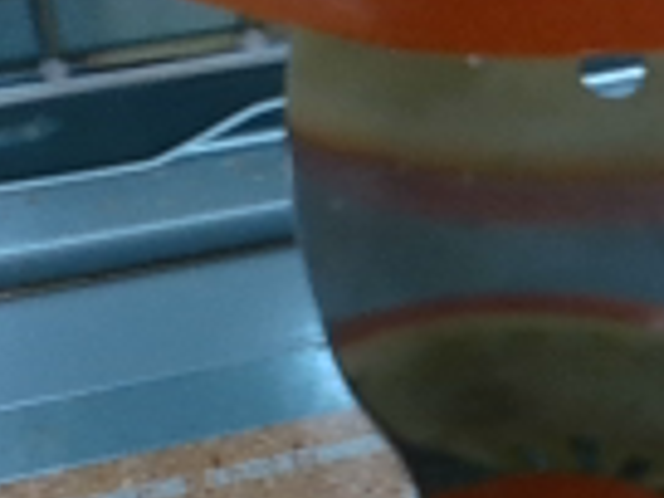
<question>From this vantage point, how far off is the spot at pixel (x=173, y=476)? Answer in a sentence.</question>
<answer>The spot at pixel (x=173, y=476) is at a depth of 199 millimeters.</answer>
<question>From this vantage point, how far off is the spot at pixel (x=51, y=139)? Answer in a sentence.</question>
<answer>The spot at pixel (x=51, y=139) is at a depth of 179 millimeters.</answer>
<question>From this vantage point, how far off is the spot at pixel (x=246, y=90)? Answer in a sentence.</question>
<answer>The spot at pixel (x=246, y=90) is at a depth of 177 millimeters.</answer>
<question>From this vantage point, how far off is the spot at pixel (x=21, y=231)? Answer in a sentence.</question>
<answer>The spot at pixel (x=21, y=231) is at a depth of 183 millimeters.</answer>
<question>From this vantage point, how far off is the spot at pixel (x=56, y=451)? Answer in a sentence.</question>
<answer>The spot at pixel (x=56, y=451) is at a depth of 195 millimeters.</answer>
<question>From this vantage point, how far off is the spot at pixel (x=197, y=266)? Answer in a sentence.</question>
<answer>The spot at pixel (x=197, y=266) is at a depth of 195 millimeters.</answer>
